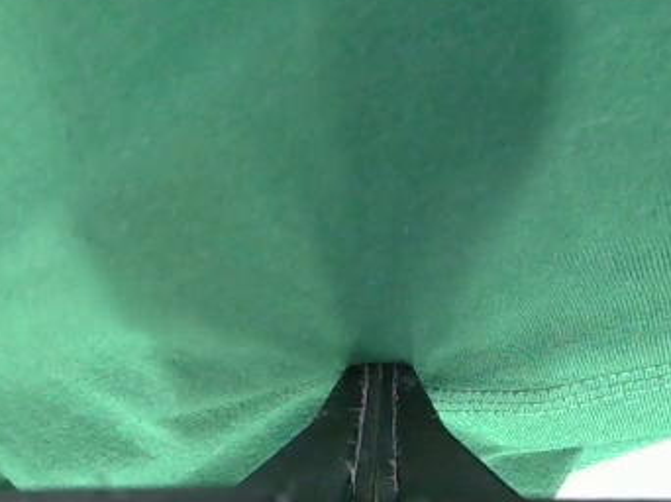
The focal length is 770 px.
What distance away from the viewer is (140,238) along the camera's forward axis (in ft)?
0.43

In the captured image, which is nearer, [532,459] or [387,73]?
[387,73]

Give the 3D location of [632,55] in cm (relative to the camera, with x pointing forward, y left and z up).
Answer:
(10.0, -4.0, 2.6)

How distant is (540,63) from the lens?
10.3cm

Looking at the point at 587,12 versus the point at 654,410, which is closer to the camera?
the point at 587,12

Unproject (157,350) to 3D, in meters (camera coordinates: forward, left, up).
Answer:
(0.146, 0.033, -0.019)

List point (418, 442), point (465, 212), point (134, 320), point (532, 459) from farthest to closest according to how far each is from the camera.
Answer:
point (532, 459), point (134, 320), point (465, 212), point (418, 442)

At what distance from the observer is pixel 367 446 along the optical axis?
0.10 m

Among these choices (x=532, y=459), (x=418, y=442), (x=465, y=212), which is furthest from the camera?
(x=532, y=459)

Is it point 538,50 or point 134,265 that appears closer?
point 538,50

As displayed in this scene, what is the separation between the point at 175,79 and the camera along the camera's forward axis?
116mm

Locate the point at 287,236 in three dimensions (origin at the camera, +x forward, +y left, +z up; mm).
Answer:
(130, 8, 2)

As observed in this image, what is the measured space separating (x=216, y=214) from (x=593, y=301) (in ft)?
0.21

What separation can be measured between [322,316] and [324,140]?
35mm

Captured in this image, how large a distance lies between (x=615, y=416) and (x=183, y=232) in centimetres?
9.0

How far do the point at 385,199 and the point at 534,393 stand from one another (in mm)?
49

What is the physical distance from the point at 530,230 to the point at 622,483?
0.337 feet

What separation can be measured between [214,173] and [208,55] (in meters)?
0.02

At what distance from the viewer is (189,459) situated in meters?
0.17

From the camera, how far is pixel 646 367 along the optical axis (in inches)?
5.32

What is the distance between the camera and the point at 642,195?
0.12 m

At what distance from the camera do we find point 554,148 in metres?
0.11

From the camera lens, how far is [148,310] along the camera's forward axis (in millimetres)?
140
